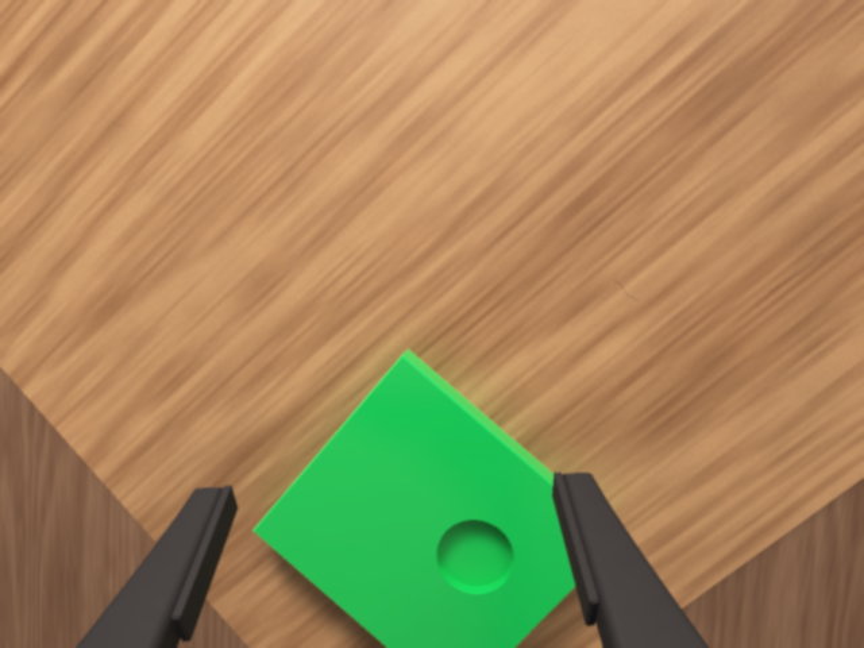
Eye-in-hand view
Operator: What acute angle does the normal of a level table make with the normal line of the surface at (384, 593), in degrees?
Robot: 0°
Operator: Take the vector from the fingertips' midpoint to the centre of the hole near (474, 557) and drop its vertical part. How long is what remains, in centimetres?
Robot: 4.2 centimetres
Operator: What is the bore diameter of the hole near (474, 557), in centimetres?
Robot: 2.3 centimetres
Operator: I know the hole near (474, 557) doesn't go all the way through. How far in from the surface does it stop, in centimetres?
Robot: 0.4 centimetres
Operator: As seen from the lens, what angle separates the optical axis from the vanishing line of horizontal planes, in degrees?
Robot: 82°
